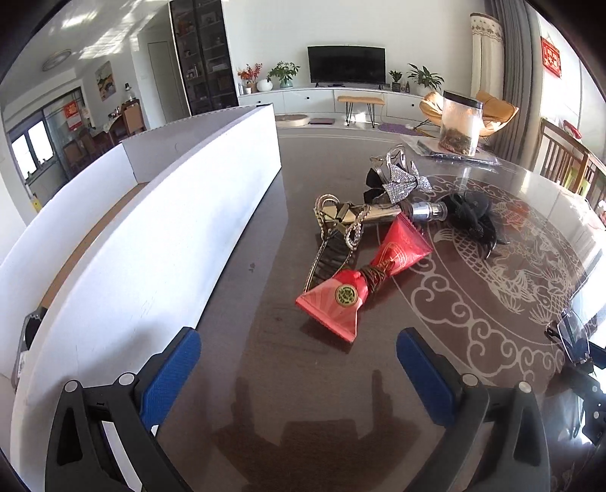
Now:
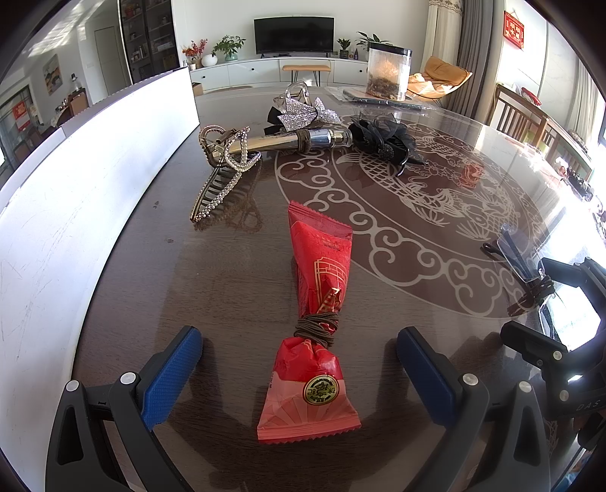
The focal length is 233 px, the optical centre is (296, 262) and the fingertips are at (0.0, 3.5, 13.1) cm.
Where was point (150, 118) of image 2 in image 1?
[240, 163]
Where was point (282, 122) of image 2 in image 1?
[386, 192]
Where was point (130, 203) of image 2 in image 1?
[222, 259]
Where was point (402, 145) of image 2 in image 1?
[490, 224]
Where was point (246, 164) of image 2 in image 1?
[357, 240]
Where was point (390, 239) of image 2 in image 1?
[482, 331]
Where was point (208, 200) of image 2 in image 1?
[317, 277]
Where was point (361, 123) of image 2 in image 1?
[456, 198]
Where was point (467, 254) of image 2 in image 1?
[534, 340]
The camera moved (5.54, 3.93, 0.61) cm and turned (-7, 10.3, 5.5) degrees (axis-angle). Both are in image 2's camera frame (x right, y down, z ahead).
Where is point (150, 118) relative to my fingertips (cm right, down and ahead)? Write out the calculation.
In image 1: (240, 163)
Lens distortion: too large to triangulate
Depth ~ 17.6 cm
Right of the camera ~ -15.5 cm
Down from the camera ~ -15.4 cm
Offset = (right, down, depth) - fingertips = (-15.5, -15.4, 17.6) - (0.0, 3.5, 13.1) = (-15.5, -18.9, 4.5) cm
Between the fingers? no
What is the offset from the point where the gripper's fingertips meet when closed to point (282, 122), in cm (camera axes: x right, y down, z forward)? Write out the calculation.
In image 1: (386, 192)
Lens distortion: too large to triangulate
Depth ~ 19.8 cm
Right of the camera ~ -1.4 cm
Down from the camera ~ -13.7 cm
Offset = (right, down, depth) - fingertips = (-1.4, -13.7, 19.8) - (0.0, 3.5, 13.1) = (-1.4, -17.2, 6.7) cm
Between the fingers? no
